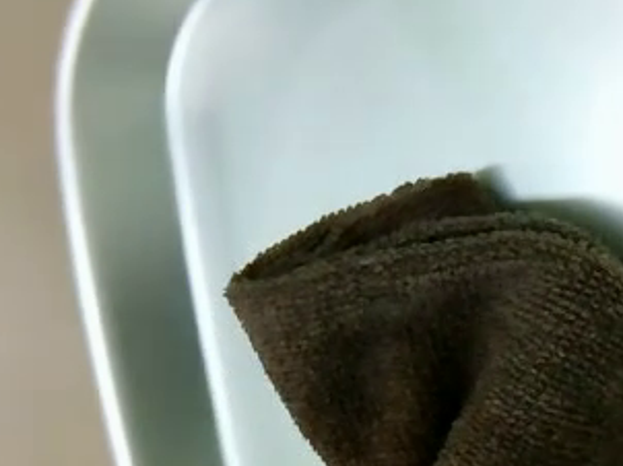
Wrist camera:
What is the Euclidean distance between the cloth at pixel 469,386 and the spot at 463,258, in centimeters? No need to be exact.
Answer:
~2 cm.
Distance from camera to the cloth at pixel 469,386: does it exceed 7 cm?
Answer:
Yes.
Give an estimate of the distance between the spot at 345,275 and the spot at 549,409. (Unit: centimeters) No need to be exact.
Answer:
~4 cm.
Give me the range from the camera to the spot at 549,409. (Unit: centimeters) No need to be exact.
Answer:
~10 cm.
